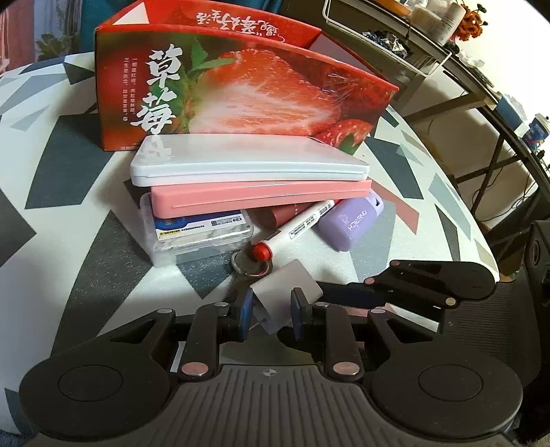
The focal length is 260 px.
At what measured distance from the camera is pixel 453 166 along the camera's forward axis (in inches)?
46.97

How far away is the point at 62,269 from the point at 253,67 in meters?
0.222

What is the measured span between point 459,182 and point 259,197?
148.8cm

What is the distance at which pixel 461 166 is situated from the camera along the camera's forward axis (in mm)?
1169

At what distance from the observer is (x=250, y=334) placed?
6.73 inches

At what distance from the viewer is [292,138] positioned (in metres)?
0.255

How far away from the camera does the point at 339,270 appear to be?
0.229 m

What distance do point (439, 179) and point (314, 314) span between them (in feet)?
1.626

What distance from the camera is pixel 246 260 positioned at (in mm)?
196

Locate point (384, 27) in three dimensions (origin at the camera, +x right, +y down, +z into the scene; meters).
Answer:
(0.318, -0.570, 0.489)

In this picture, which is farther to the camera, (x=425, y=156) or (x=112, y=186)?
(x=425, y=156)

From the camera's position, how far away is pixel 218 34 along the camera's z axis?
15.1 cm

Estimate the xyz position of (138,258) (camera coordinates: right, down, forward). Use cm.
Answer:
(-9.7, 1.9, 17.2)

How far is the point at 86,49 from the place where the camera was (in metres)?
0.318

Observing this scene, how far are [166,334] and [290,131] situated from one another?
0.238m

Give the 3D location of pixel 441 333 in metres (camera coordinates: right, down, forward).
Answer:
(0.100, 0.059, 0.116)

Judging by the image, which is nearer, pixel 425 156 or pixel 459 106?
pixel 425 156

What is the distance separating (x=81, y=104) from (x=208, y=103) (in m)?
0.200

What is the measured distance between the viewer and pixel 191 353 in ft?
0.218

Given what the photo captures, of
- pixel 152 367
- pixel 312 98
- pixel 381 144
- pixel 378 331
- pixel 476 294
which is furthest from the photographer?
pixel 381 144

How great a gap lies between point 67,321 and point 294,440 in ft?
0.557

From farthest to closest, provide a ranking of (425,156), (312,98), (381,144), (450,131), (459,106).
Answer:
(450,131), (459,106), (425,156), (381,144), (312,98)
